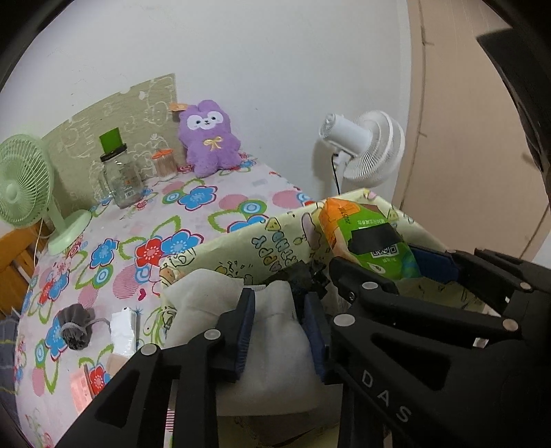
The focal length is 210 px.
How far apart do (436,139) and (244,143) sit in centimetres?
88.8

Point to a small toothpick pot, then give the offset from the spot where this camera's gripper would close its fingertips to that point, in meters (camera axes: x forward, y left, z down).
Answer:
[164,165], offset (0.324, 0.286, -0.224)

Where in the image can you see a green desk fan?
(28,186)

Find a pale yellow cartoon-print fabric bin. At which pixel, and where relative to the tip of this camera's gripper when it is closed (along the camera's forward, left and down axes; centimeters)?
(241, 241), offset (2.2, 2.6, -3.4)

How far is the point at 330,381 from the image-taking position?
0.206 feet

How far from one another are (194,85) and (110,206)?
39.3cm

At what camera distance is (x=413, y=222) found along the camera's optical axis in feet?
0.486

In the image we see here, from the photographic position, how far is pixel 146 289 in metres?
0.234

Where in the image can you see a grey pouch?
(74, 327)

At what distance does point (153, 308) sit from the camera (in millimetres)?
212

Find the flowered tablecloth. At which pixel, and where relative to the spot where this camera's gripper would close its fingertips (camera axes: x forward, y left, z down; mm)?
[193,207], offset (236, 155, -97)

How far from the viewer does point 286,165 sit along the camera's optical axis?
734 millimetres

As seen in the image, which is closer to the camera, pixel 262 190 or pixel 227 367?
pixel 227 367

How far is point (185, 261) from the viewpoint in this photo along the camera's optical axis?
137 millimetres

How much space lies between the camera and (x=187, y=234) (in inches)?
12.19

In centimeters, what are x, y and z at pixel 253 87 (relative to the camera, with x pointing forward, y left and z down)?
(50.5, 7.2, -45.6)

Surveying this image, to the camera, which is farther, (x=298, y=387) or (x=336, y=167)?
(x=336, y=167)

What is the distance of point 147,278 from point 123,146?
1.034ft

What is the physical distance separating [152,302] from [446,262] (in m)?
0.288

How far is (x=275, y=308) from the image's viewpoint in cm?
11.4

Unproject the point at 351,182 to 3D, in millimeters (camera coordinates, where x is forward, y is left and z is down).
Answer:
(668, -248, -199)

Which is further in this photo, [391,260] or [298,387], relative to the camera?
[391,260]
